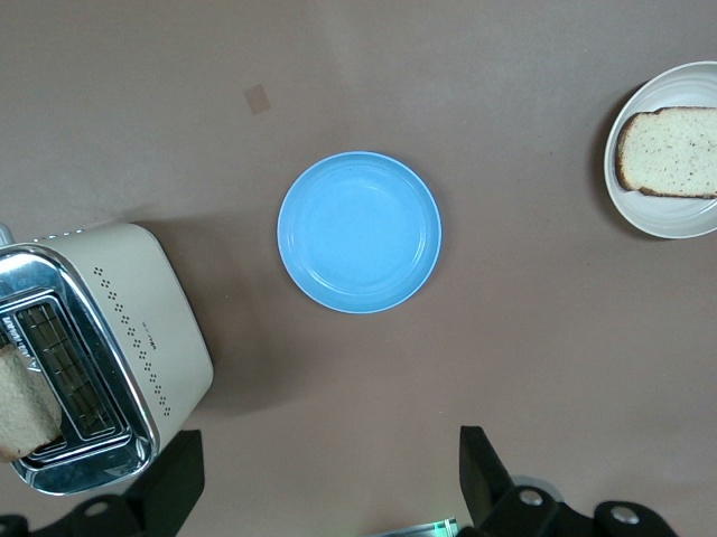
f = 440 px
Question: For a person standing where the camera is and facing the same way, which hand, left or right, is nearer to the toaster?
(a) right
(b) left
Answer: b

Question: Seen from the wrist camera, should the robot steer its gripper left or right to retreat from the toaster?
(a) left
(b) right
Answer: b

